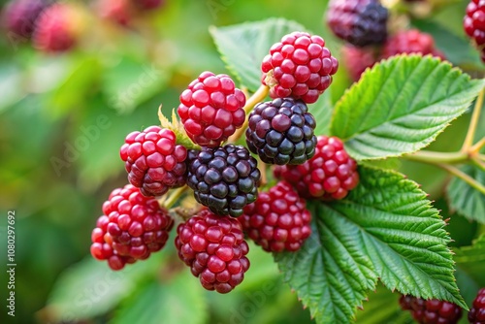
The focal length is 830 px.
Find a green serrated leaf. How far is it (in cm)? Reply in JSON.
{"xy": [250, 46], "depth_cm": 28.6}
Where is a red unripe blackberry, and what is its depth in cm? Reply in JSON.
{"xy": [129, 228], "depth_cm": 23.0}
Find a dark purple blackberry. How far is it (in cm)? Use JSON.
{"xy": [224, 178], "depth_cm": 21.9}
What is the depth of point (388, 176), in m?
0.240
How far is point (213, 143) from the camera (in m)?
0.225
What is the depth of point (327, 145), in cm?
24.6
